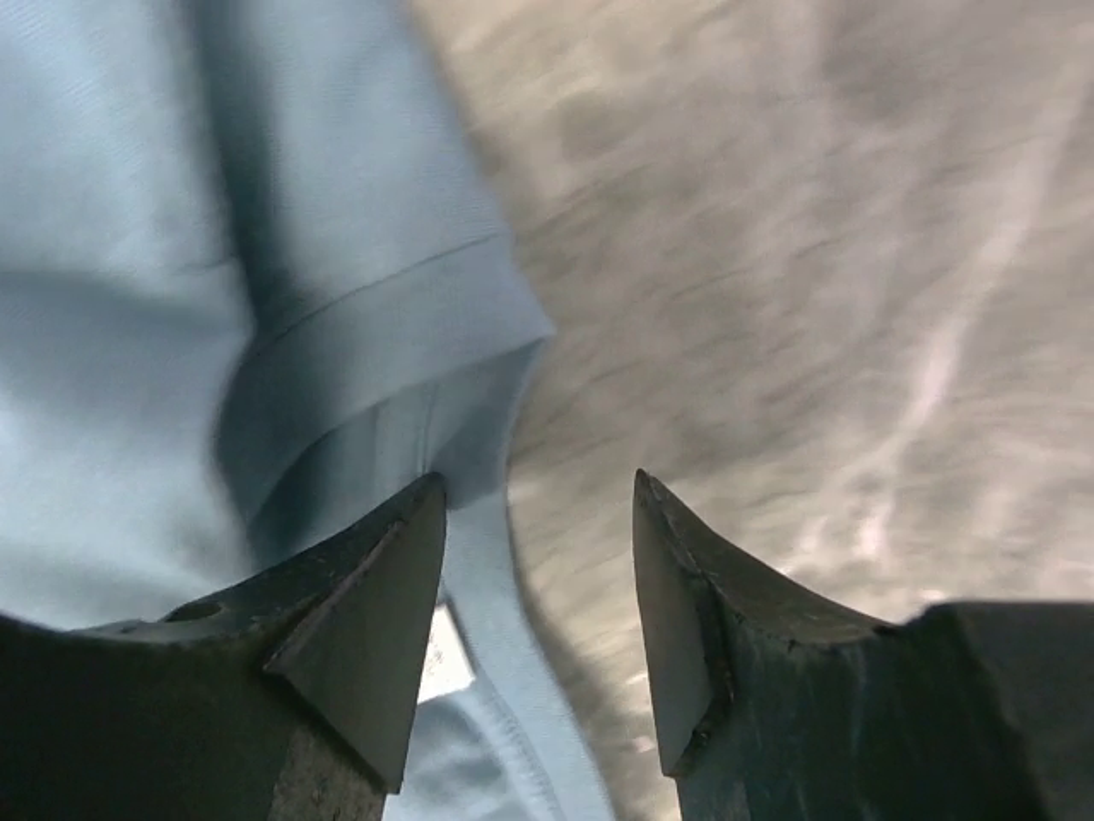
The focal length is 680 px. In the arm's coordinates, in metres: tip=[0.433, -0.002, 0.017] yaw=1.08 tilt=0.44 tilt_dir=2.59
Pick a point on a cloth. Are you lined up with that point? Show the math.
Cloth: pixel (270, 317)
Spot straight below the gripper: (536, 481)
Gap right in the picture ≈ -0.050 m
Gap up in the picture ≈ 0.041 m
Picture right, in the arm's axes = (cos(yaw), sin(yaw)) = (cos(1.08), sin(1.08)) = (0.471, 0.882)
Picture up, in the arm's axes = (-sin(yaw), cos(yaw)) = (-0.882, 0.471)
Move = gap right × picture right + gap up × picture up = -0.050 × (0.471, 0.882) + 0.041 × (-0.882, 0.471) = (-0.060, -0.025) m
Goal = tip + move = (0.433, -0.002) + (-0.060, -0.025) = (0.373, -0.027) m
Distance to move = √((-0.060)² + (-0.025)²) = 0.065 m
Lined up (within 0.02 m)? 0.065 ≥ 0.02, so no
